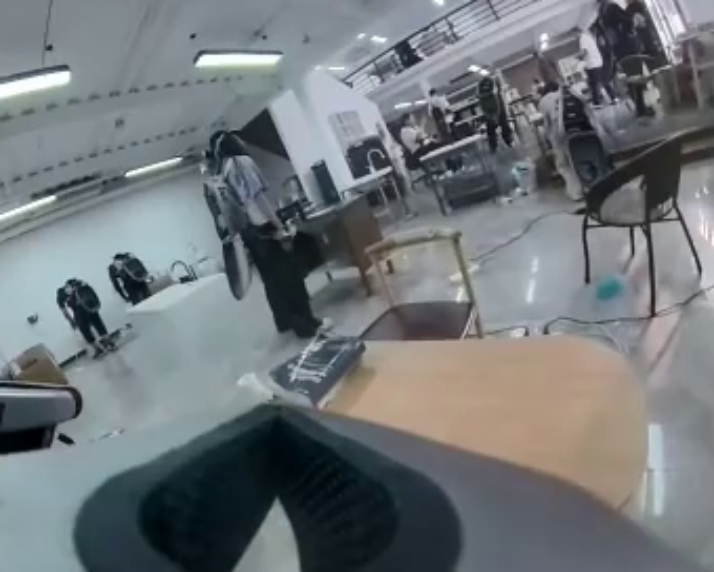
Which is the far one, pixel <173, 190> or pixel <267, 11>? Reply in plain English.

Between pixel <173, 190> and pixel <267, 11>, the greater distance from the camera belongs to pixel <173, 190>.

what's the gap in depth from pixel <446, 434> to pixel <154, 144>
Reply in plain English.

Subtracting the depth of pixel <446, 434> from that of pixel <154, 144> gives 10.7 ft.

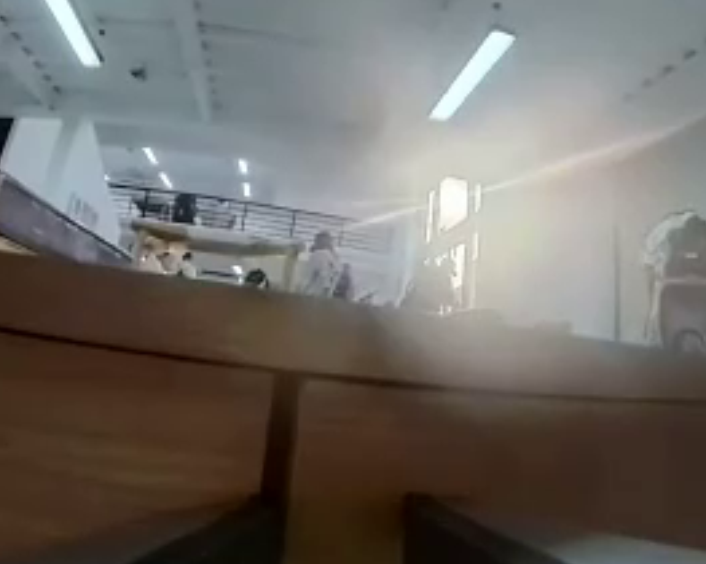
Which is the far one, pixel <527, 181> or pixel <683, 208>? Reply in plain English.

Between pixel <527, 181> and pixel <683, 208>, the greater distance from the camera belongs to pixel <527, 181>.

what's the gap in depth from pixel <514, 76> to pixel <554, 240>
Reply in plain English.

Subtracting the depth of pixel <514, 76> from that of pixel <554, 240> gives 3.4 ft.

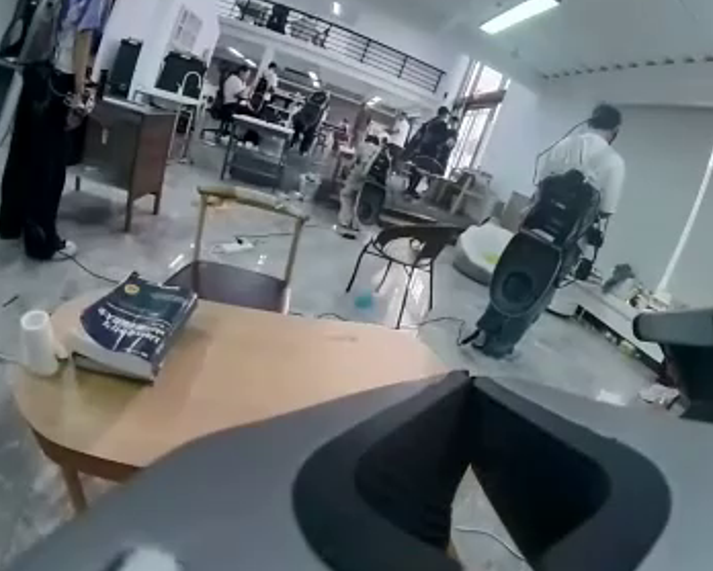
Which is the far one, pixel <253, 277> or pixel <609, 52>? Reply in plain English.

Between pixel <253, 277> and pixel <609, 52>, the greater distance from the camera belongs to pixel <609, 52>.

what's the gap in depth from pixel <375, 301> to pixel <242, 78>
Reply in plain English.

Subtracting the depth of pixel <375, 301> from that of pixel <242, 78> gives 6.2 ft.

